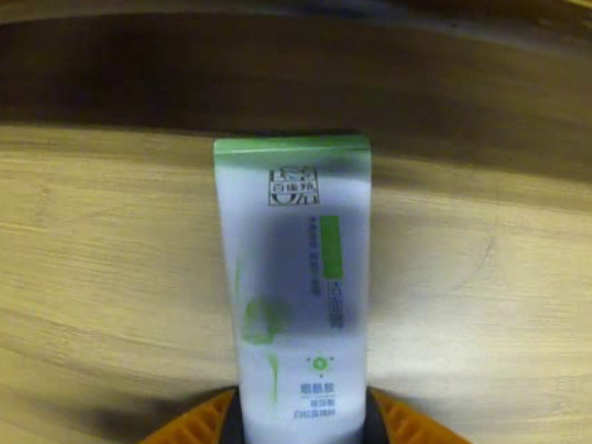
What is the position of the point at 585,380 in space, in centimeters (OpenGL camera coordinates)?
(11.2, -7.1, -13.7)

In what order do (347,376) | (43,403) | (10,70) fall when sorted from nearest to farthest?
1. (347,376)
2. (43,403)
3. (10,70)

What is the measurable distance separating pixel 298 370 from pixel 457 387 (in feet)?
0.203

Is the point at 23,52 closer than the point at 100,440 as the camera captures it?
No

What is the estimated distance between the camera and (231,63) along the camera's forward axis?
0.539 feet

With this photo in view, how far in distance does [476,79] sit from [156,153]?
0.129 m

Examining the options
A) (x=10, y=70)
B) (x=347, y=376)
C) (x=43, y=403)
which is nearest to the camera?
(x=347, y=376)

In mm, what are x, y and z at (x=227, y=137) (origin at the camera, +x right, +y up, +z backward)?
(-25, 35, -160)

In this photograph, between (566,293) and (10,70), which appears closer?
(566,293)

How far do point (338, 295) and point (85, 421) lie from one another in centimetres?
11.3

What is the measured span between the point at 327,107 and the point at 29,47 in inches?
5.81

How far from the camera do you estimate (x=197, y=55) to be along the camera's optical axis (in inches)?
6.51

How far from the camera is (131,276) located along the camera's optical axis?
5.94 inches

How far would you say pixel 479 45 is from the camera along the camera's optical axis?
0.535 ft

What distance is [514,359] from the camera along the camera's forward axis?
0.461 feet

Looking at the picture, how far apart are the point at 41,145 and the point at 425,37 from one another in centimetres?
16.6

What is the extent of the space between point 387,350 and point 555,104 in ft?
0.433

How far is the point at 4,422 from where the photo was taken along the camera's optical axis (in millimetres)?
139

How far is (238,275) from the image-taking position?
0.124 metres

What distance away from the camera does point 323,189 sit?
0.406 ft

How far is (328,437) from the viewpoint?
11.8cm

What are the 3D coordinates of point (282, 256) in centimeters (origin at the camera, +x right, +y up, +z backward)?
(-0.4, -1.1, -12.2)

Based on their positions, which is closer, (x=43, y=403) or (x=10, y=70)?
(x=43, y=403)
